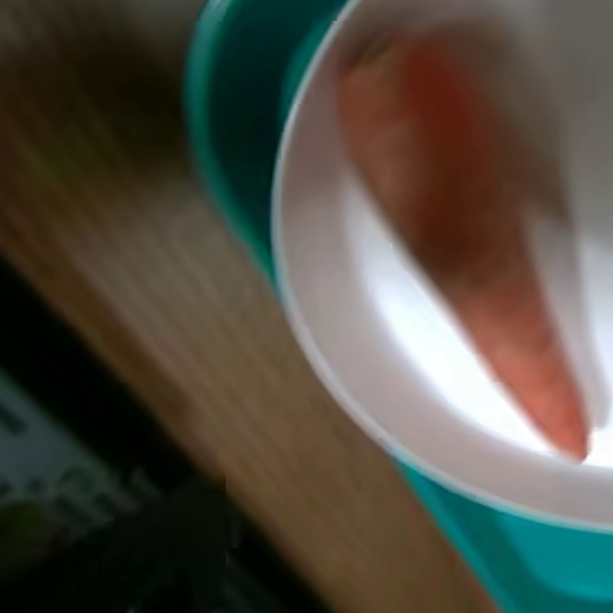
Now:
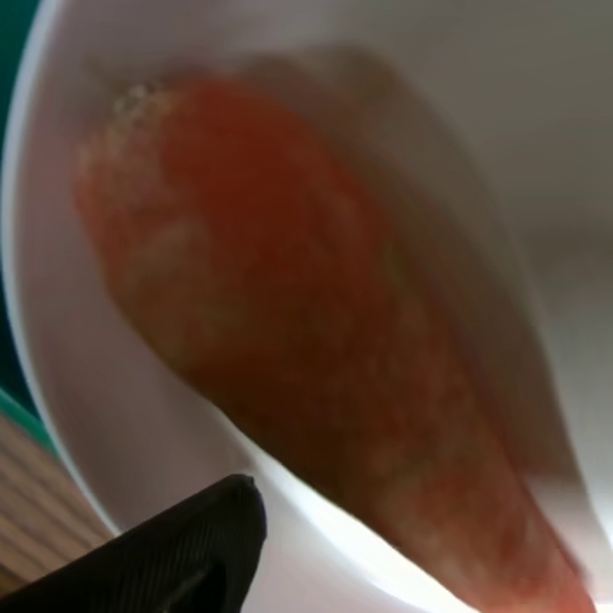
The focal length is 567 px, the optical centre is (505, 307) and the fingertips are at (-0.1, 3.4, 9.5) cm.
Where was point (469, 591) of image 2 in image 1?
[512, 376]
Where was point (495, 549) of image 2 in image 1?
[532, 347]
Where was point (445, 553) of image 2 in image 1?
[501, 342]
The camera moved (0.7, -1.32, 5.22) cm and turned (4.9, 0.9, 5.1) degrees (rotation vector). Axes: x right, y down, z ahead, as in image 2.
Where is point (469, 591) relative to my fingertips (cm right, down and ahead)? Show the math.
Match in image 1: (512, 376)
Lens distortion: small
With the camera's turn undone = (512, 376) rotated by (-4.9, -0.9, -5.1) degrees = (512, 425)
Disparity in y = 425 - 591 = -166 px
Pixels from centre = 425 - 307 = 118 px
Depth = (focal length * move down - pixels from centre * move ahead) / disparity = (567 * (-1.32) - 118 * 5.22) / (-166) = (-748.44 - 615.96) / (-166) = -1364.4 / (-166) = 8.2 cm
Right of the camera = (x - centre x) * depth / focal length = (469 - 505) * 8.2 / 567 = -0.5 cm
Down from the camera = (y - centre y) * depth / focal length = (591 - 307) * 8.2 / 567 = 4.1 cm
From the fingertips = (right, down, depth) - fingertips = (-0.5, 4.1, 8.2) - (-0.1, 3.4, 9.5) = (-0.4, 0.7, -1.3) cm
Between the fingers? yes
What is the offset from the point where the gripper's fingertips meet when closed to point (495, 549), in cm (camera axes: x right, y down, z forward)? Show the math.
Match in image 1: (532, 347)
Lens distortion: small
With the camera's turn undone = (532, 347) rotated by (-4.9, -0.9, -5.1) degrees = (529, 394)
Disparity in y = 394 - 549 = -155 px
Pixels from centre = 394 - 307 = 87 px
Depth = (focal length * move down - pixels from centre * move ahead) / disparity = (567 * (-1.32) - 87 * 5.22) / (-155) = (-748.44 - 454.14) / (-155) = -1202.58 / (-155) = 7.8 cm
Right of the camera = (x - centre x) * depth / focal length = (495 - 505) * 7.8 / 567 = -0.1 cm
Down from the camera = (y - centre y) * depth / focal length = (549 - 307) * 7.8 / 567 = 3.3 cm
From the fingertips = (right, down, depth) - fingertips = (-0.1, 3.3, 7.8) - (-0.1, 3.4, 9.5) = (0.0, -0.1, -1.7) cm
Between the fingers? yes
